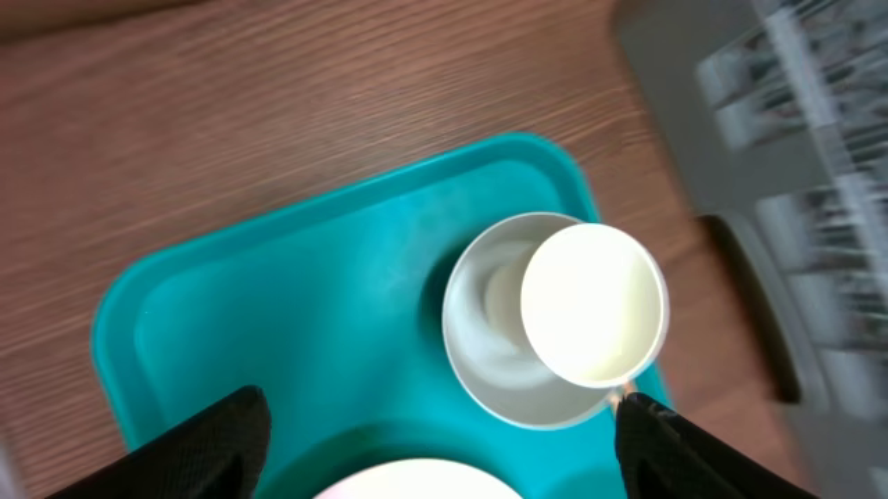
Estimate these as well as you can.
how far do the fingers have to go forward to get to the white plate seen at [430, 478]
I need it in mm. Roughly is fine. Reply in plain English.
The white plate seen at [430, 478] is 104 mm ahead.
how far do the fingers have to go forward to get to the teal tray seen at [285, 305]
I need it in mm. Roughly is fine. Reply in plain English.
The teal tray seen at [285, 305] is 157 mm ahead.
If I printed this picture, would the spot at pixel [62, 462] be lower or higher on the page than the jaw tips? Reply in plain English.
The spot at pixel [62, 462] is lower in the picture.
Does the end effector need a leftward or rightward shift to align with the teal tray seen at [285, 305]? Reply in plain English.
I'm going with left.
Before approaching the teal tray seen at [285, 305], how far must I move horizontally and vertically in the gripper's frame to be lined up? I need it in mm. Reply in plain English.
To line the gripper up with the teal tray seen at [285, 305] in its own frame, it should move 96 mm to the left and 76 mm down.
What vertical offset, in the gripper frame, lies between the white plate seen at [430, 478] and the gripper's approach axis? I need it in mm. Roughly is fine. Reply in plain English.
You need 161 mm down.
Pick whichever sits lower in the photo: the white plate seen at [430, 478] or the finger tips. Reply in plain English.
In the photo, the white plate seen at [430, 478] appears lower than the finger tips.
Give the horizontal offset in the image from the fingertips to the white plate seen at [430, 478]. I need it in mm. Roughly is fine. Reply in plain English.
Best guess: 8 mm to the left.
